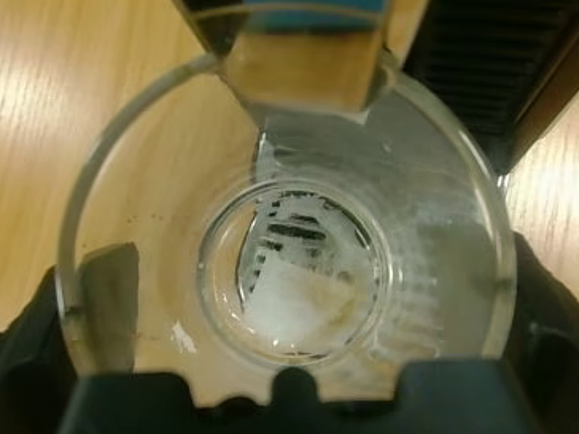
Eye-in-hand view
Of the two, the spot at pixel 54,88 and the spot at pixel 516,189, the farther is the spot at pixel 54,88.
The distance from the camera to the spot at pixel 75,62 is 9.0 inches.
Measured from the camera, the spot at pixel 385,431 is 1.9 inches away.
